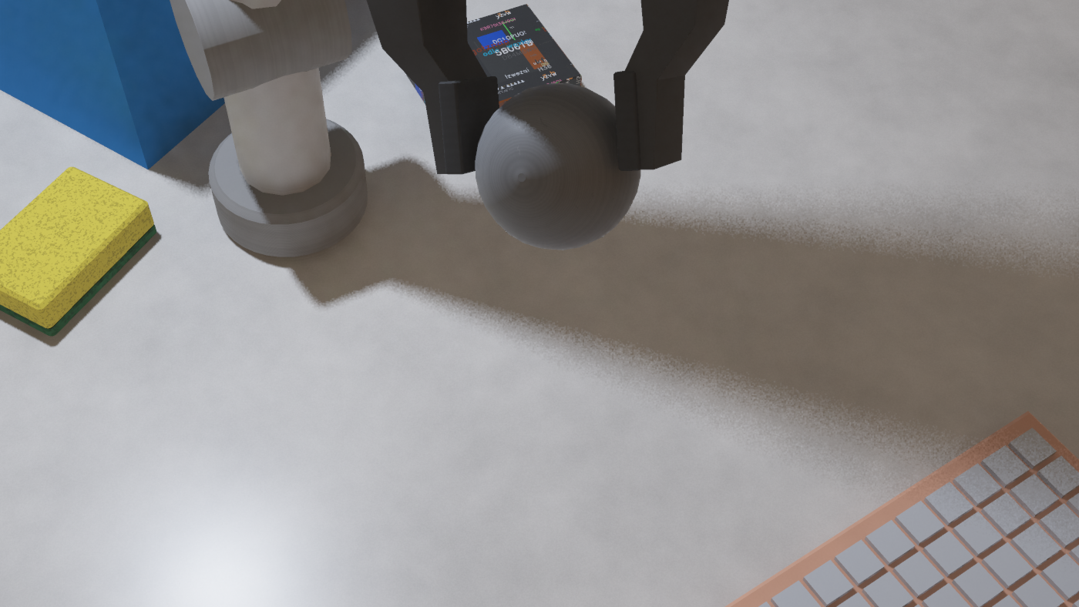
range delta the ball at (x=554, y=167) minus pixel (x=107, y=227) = -374 millimetres
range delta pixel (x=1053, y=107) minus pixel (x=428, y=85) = 471 millimetres
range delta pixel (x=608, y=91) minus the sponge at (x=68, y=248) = 124 millimetres
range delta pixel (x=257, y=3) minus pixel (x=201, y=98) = -169 millimetres
